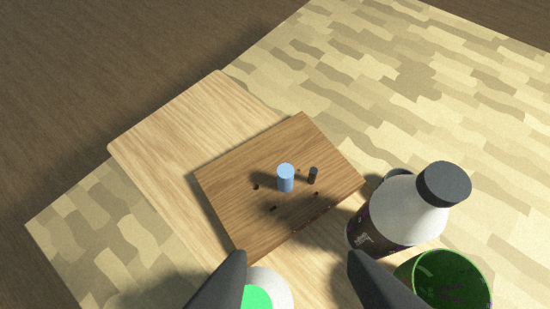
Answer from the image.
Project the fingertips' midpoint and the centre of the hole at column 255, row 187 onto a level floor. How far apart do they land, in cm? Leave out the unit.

12.2

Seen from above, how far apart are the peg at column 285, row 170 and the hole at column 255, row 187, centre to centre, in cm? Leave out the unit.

4.0

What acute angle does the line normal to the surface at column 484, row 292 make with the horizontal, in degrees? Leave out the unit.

2

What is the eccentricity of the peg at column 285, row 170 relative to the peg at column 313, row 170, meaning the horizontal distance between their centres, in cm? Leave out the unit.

3.5

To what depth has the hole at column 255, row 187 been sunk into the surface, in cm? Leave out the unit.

1.2

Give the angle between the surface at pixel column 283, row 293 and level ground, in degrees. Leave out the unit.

61

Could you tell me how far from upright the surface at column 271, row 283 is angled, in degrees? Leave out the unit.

29

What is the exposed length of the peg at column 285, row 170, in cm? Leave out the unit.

4.8

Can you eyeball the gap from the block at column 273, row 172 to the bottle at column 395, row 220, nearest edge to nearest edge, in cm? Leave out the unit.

2.4

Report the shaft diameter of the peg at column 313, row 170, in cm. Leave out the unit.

1.0

